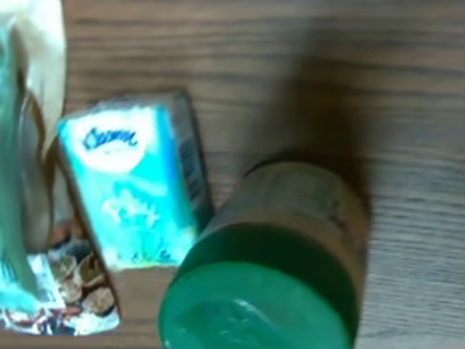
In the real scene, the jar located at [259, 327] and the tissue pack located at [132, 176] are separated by 0.093 m, point to point.
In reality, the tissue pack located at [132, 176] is 0.055 m wide.
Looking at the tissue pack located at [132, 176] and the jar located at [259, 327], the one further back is the tissue pack.
